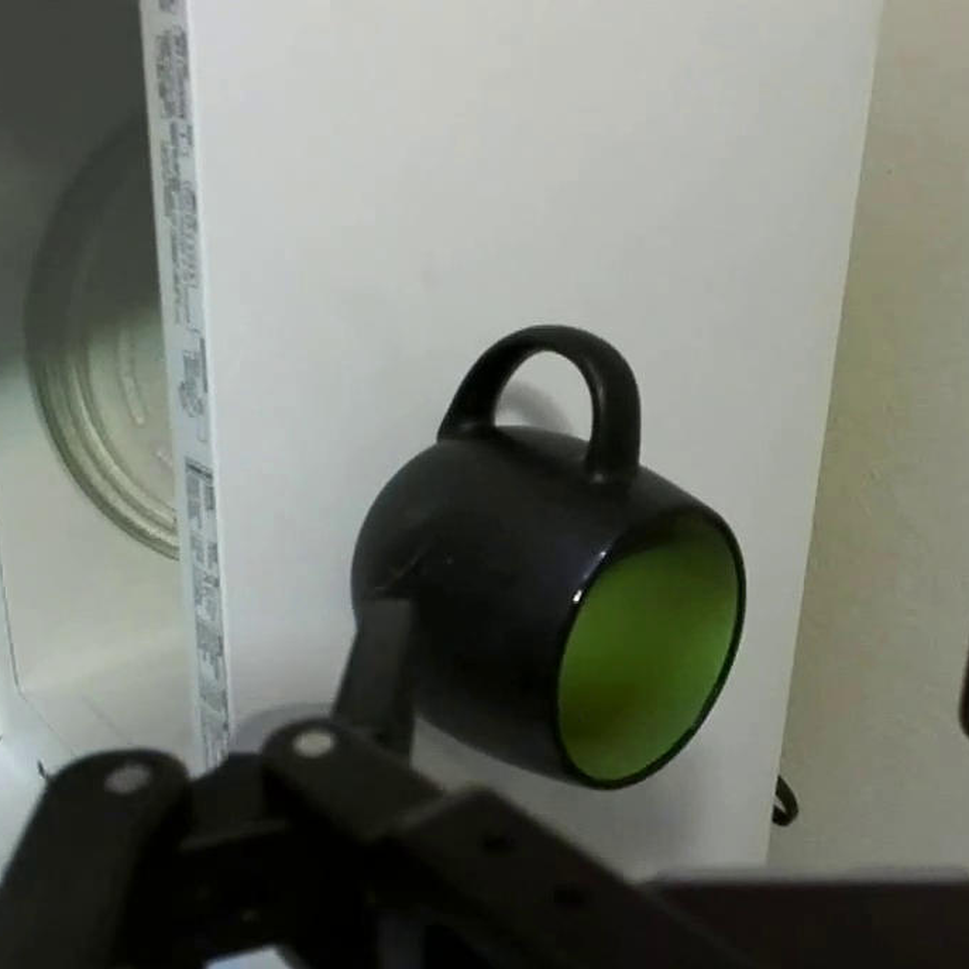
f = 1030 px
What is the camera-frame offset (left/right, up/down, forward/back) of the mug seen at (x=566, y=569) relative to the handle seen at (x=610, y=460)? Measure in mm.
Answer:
left 15 millimetres, down 31 millimetres, back 24 millimetres
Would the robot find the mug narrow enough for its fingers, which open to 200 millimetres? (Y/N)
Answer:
Y
